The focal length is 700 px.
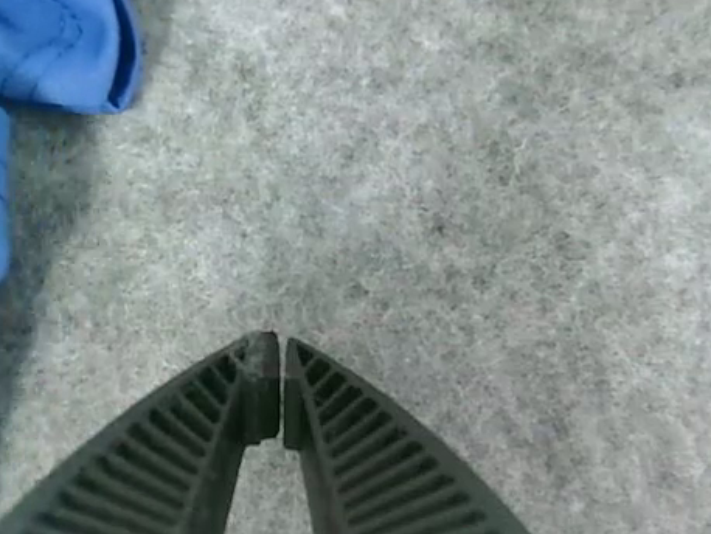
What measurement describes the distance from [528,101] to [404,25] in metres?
0.029

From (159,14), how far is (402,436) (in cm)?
9.7

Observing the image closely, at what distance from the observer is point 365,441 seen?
0.102m

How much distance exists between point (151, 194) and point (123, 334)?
0.093ft

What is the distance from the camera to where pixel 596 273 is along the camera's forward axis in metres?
0.140

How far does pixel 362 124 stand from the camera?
14.0 centimetres

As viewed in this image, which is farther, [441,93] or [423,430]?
[441,93]

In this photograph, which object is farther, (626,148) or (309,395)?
(626,148)

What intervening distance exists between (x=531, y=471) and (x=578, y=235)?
0.047 meters

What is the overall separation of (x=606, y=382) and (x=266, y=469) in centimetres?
6.8

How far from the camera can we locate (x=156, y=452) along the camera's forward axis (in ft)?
0.325

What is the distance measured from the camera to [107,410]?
5.37 inches

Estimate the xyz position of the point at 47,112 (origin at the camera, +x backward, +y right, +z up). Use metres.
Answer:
(-0.139, -0.063, 0.031)

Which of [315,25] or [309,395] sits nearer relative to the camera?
[309,395]

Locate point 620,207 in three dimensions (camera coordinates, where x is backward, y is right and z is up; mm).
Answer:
(-141, 52, 12)

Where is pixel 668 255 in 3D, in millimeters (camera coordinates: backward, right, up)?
(-140, 61, 2)

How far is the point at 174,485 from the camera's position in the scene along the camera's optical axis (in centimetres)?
9.2

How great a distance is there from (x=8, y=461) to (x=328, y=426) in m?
0.071

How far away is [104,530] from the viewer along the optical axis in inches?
3.26

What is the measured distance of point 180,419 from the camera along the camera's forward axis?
107 mm

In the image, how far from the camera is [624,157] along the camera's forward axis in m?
0.141
